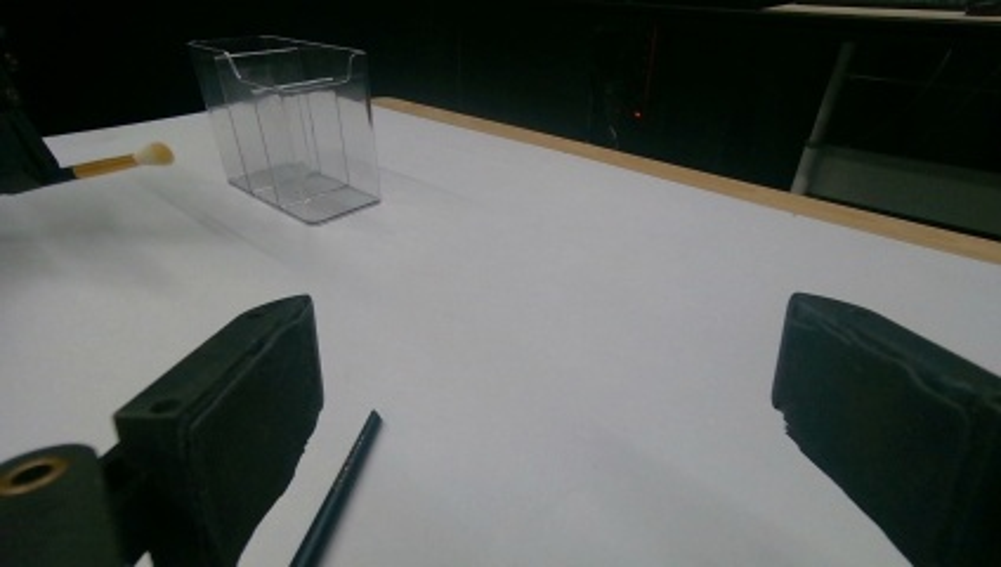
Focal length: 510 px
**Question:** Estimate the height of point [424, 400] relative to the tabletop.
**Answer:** Point [424, 400] is 0.0 cm above the tabletop.

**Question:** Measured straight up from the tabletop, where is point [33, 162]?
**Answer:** Measured up from the tabletop, point [33, 162] is at 5.3 cm.

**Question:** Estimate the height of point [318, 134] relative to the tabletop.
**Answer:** Measured up from the tabletop, point [318, 134] is at 5.7 cm.

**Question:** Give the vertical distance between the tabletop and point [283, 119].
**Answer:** Measured up from the tabletop, point [283, 119] is at 6.8 cm.

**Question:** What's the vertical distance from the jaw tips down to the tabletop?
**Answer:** The fingertips are 8.1 cm off the tabletop.

